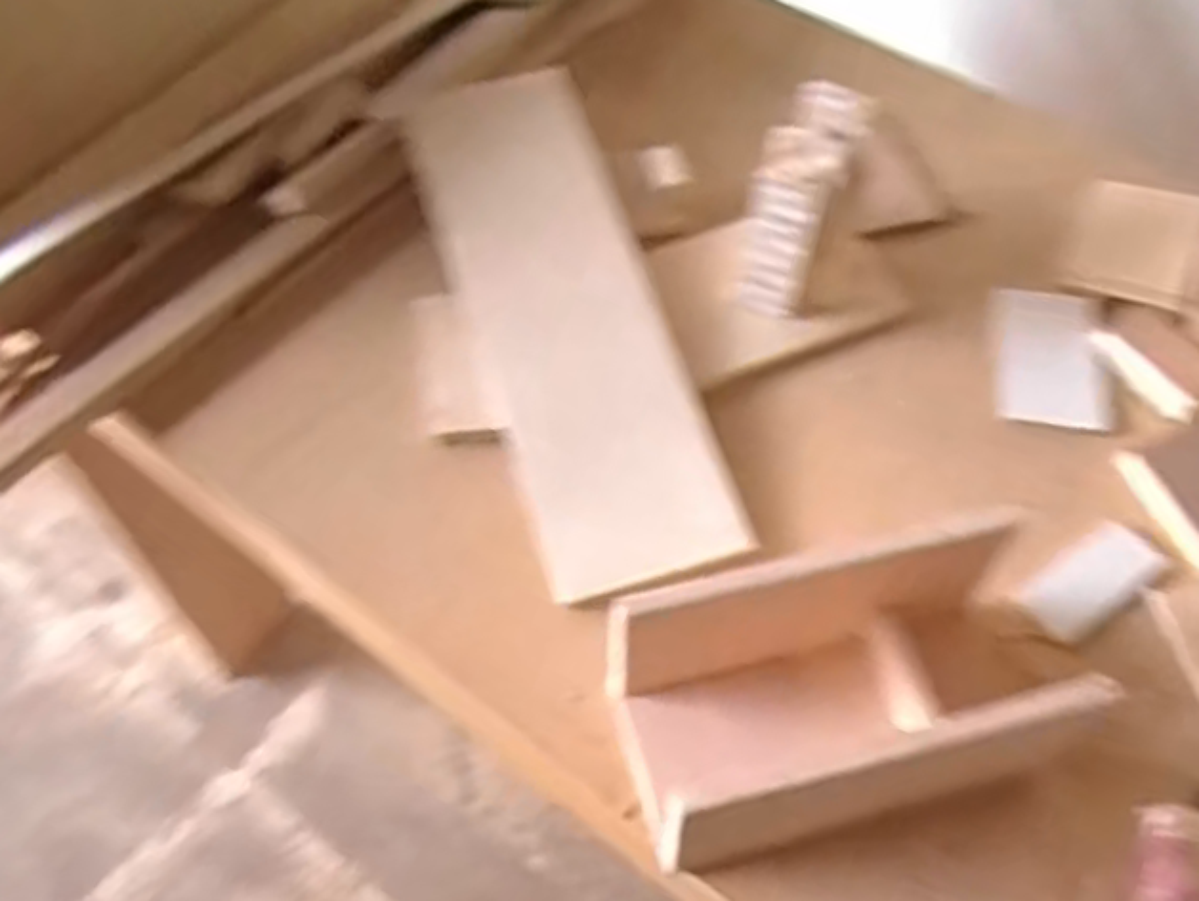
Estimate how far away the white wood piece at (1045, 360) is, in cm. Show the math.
Edges: (1051, 293), (1051, 426)
Real size ≈ 7.5 cm
Apparent size = 426 − 293 = 133 px
Focal length ≈ 1100 px
Depth = focal length × real size ÷ apparent size = 1100 × 7.5 ÷ 133 = 62.0 cm
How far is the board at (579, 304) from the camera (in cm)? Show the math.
Edges: (490, 83), (657, 582)
Real size ≈ 29.3 cm
Apparent size = √((657 − 490)² + (582 − 83)²) = 526 px
Depth = focal length × real size ÷ apparent size = 1100 × 29.3 ÷ 526 = 61.3 cm
